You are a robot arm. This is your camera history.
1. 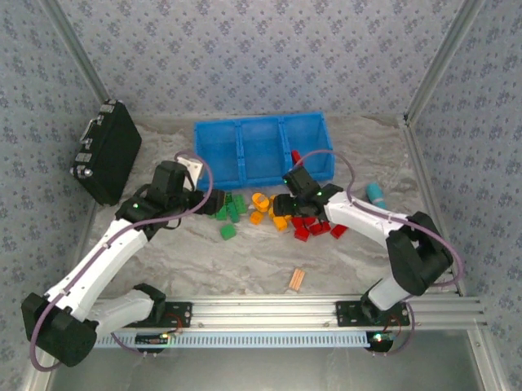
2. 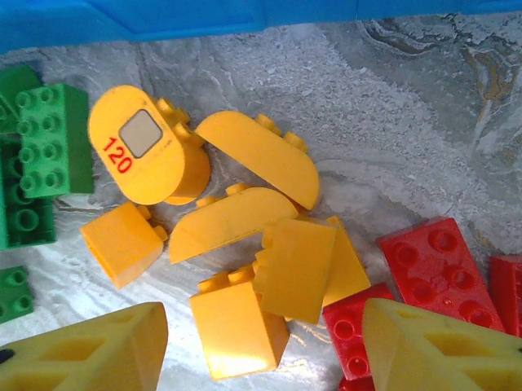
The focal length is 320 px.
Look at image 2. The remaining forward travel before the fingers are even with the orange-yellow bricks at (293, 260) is 1.4 centimetres.
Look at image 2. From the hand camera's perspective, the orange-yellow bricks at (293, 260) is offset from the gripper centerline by 1.0 centimetres up.
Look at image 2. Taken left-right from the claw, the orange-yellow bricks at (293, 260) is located 0.9 centimetres to the right.
